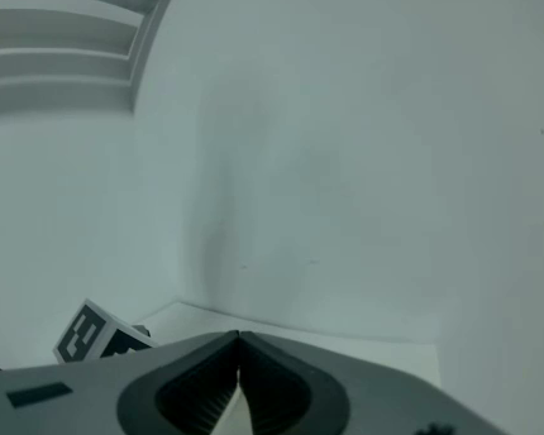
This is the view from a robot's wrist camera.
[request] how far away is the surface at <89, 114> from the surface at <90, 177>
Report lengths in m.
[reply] 0.270
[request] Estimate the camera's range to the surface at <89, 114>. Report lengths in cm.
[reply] 48.9
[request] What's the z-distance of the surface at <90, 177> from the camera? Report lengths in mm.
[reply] 486
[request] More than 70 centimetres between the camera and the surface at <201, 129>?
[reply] no
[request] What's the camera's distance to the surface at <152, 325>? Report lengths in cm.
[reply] 45.3
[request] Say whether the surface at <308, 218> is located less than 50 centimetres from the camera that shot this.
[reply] yes
